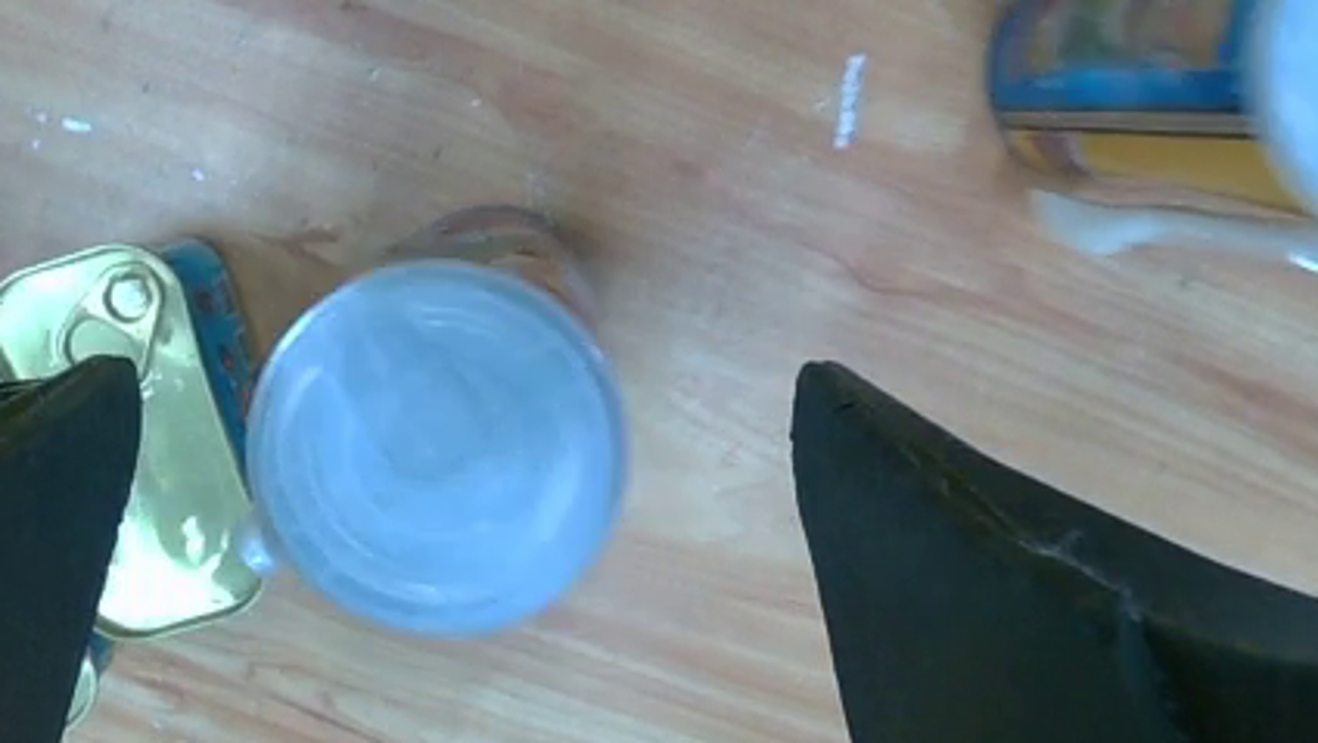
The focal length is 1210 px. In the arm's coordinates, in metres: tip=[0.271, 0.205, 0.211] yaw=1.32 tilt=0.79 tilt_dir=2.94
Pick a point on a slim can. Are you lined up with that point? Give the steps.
Slim can: at (430, 449)
Spot straight below the gripper: (491, 326)
Gap right in the image ~ -0.010 m
Gap up in the image ~ -0.021 m
Image right, in the arm's axes = (cos(yaw), sin(yaw)) = (cos(1.32), sin(1.32)) = (0.248, 0.969)
Image up, in the arm's axes = (-sin(yaw), cos(yaw)) = (-0.969, 0.248)
Move = gap right * image right + gap up * image up = -0.010 * (0.248, 0.969) + (-0.021) * (-0.969, 0.248) = (0.018, -0.015) m
New position = tip + move = (0.271, 0.205) + (0.018, -0.015) = (0.289, 0.190) m
Length of the move = sqrt(0.018**2 + (-0.015)**2) = 0.023 m
Lined up (within 0.02 m)? 0.023 >= 0.02, so no
